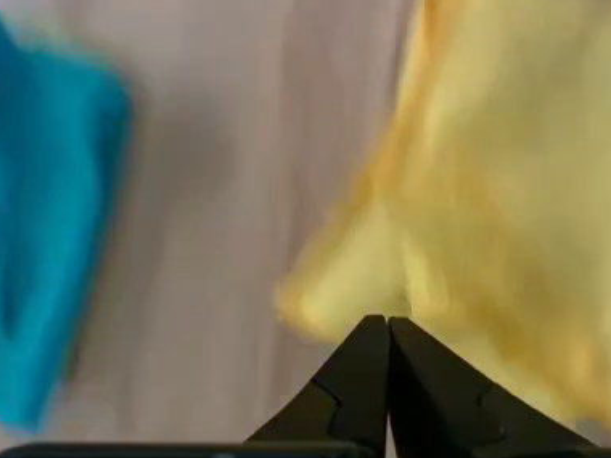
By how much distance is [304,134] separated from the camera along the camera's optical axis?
212mm

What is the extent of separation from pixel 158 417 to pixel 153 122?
0.123m

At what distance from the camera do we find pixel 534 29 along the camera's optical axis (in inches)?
7.79

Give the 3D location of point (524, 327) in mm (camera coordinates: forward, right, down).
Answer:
(196, 86, 38)

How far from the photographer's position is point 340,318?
8.21 inches

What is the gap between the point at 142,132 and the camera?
22.4cm

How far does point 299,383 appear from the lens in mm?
211

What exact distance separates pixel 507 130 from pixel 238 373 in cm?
14.5

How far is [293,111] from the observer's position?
0.213 metres

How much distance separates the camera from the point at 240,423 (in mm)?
215

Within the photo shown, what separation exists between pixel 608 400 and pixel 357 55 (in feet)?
0.551

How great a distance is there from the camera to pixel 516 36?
19.9cm

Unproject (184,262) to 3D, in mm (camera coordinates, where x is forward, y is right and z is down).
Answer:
(220, -50, 14)

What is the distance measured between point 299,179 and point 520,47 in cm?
10.0

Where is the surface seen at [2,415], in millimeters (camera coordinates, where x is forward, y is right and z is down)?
(207, -117, 72)

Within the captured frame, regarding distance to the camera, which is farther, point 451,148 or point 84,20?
point 84,20

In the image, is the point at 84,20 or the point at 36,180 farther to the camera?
the point at 84,20

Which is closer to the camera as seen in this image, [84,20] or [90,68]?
[90,68]

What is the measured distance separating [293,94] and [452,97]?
6.3 centimetres

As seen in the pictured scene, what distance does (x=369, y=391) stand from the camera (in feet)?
0.230

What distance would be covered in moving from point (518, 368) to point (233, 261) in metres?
0.122
